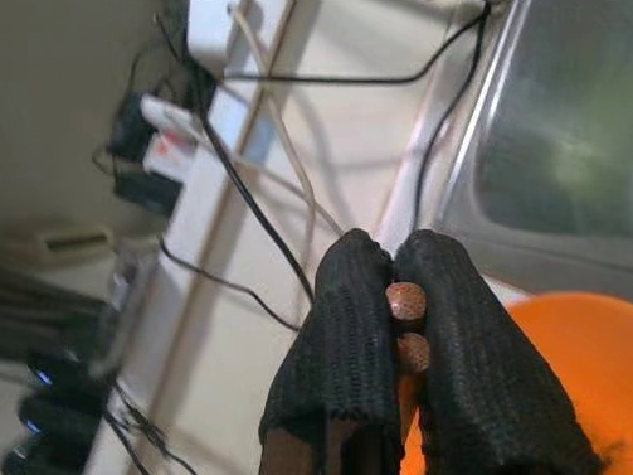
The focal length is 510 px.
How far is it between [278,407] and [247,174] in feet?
1.604

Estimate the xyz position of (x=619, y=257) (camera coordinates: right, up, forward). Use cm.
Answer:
(11.6, -0.8, 18.6)

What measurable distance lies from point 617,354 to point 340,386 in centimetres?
13.9

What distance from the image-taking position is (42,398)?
0.607 meters

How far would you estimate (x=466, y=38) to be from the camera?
51.5 cm

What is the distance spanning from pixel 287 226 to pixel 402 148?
150 mm

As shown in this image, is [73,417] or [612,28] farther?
[73,417]

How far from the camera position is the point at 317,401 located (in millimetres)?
62

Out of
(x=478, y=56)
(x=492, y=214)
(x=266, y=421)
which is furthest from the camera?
(x=478, y=56)

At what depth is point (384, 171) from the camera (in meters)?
0.549

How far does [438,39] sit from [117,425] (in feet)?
1.699

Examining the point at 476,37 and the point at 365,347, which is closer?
the point at 365,347

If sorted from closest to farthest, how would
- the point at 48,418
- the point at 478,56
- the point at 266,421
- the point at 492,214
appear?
1. the point at 266,421
2. the point at 492,214
3. the point at 478,56
4. the point at 48,418

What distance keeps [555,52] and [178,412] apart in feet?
1.712

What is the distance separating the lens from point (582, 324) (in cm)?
17.6

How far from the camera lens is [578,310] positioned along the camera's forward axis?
0.583ft

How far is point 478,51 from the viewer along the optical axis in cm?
50.6

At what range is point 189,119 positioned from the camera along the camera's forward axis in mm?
518

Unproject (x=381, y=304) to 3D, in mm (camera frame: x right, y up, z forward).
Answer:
(10, -10, 74)

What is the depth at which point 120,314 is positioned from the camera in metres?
0.489

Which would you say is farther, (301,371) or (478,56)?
(478,56)

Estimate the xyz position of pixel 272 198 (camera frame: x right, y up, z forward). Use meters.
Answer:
(-0.045, 0.040, 0.543)

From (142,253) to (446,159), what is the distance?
0.315 metres
